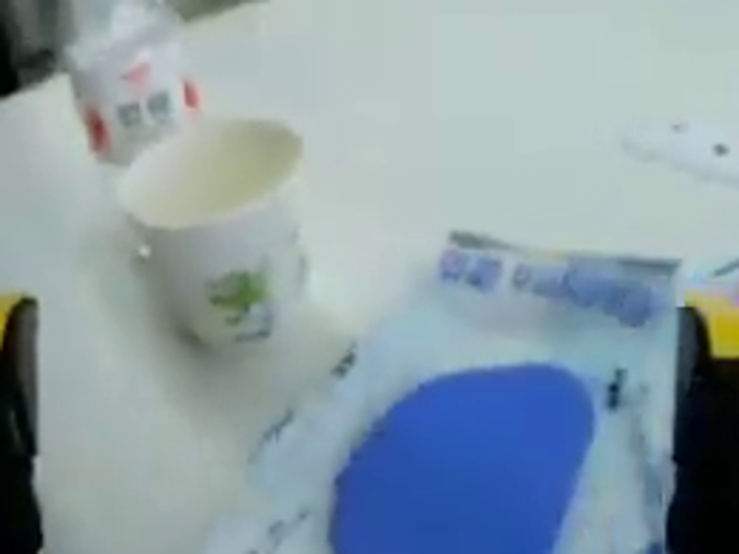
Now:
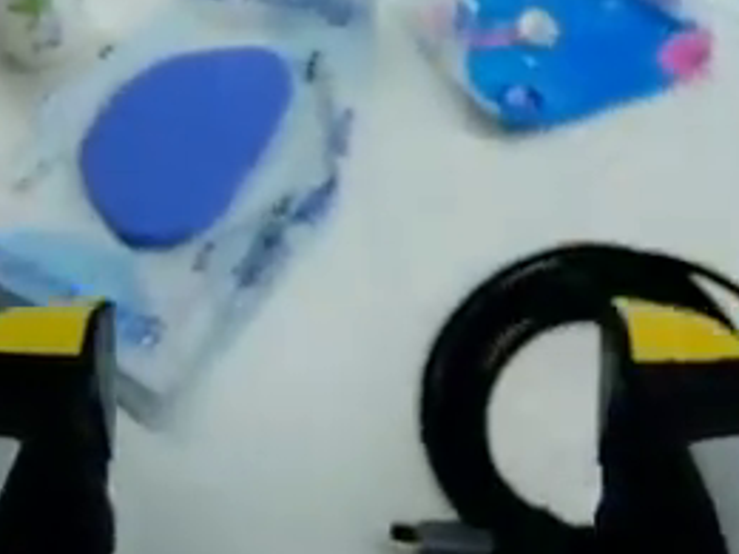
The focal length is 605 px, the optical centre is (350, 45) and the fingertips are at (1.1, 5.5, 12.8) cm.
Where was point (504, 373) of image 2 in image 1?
out of view
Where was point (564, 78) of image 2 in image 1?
out of view
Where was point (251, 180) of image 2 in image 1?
[561, 549]
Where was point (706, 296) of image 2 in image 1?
out of view
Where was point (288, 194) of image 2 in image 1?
out of view
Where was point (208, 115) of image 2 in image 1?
[496, 461]
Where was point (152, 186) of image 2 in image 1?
out of view
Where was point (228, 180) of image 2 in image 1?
[534, 552]
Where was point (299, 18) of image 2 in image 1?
[584, 316]
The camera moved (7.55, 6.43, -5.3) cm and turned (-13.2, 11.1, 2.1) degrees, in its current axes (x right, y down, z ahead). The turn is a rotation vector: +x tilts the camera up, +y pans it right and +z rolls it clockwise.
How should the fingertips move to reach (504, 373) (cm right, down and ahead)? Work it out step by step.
Match in image 1: out of view, so can't triangulate
Depth by eye ≈ 15.5 cm
Right of the camera ≈ 4.5 cm
Down from the camera ≈ 9.7 cm
Offset = (right, down, depth) − fingertips = (4.5, 9.7, 15.5) − (1.1, 5.5, 12.8) = (3.4, 4.2, 2.7) cm
Between the fingers? no
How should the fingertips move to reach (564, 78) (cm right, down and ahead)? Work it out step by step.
Match in image 1: out of view, so can't triangulate
Depth by eye ≈ 25.1 cm
Right of the camera ≈ 9.3 cm
Down from the camera ≈ 1.4 cm
Offset = (right, down, depth) − fingertips = (9.3, 1.4, 25.1) − (1.1, 5.5, 12.8) = (8.2, -4.1, 12.3) cm
Between the fingers? no
